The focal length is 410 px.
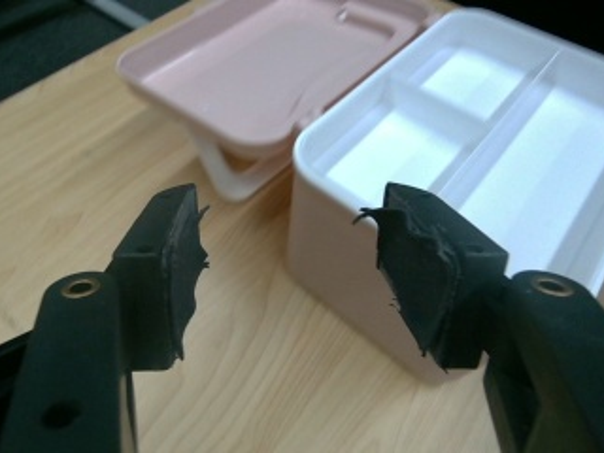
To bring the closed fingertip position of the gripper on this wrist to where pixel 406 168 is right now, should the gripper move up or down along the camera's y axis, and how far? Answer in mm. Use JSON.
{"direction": "up", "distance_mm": 31}

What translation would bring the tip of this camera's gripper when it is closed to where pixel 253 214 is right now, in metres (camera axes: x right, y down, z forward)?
(-0.036, -0.006, 0.245)

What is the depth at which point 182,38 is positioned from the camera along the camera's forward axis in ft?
1.07

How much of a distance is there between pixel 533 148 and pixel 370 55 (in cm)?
13.9

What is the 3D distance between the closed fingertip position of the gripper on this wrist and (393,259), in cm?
3.1

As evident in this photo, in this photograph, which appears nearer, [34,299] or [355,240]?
[355,240]

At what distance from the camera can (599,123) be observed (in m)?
0.29

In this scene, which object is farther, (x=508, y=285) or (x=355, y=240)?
(x=355, y=240)

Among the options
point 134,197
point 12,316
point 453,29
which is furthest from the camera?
point 134,197

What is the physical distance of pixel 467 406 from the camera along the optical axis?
28.7cm

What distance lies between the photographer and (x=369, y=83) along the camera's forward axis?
0.27 metres

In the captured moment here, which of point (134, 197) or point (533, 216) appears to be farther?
point (134, 197)

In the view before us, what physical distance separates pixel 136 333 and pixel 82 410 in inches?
1.23

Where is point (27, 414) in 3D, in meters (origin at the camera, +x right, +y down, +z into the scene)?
(-0.034, 0.023, 0.047)

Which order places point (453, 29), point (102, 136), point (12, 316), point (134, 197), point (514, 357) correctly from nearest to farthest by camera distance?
point (514, 357) → point (12, 316) → point (453, 29) → point (134, 197) → point (102, 136)

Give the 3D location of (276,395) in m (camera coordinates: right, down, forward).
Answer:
(-0.018, 0.114, 0.275)

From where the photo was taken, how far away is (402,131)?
0.28 metres

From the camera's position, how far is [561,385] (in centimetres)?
5.7

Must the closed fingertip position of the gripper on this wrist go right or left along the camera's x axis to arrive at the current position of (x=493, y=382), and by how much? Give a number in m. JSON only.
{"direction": "right", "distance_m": 0.041}

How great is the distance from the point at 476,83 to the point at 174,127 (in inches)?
10.74

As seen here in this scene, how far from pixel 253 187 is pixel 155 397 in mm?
162

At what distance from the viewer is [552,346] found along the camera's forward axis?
0.204ft

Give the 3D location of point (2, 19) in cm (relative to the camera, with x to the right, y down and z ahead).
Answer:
(-122.3, -84.8, 155.4)

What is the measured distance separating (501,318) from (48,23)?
201.9 cm

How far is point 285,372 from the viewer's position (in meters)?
0.28

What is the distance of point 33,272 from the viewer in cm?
30.0
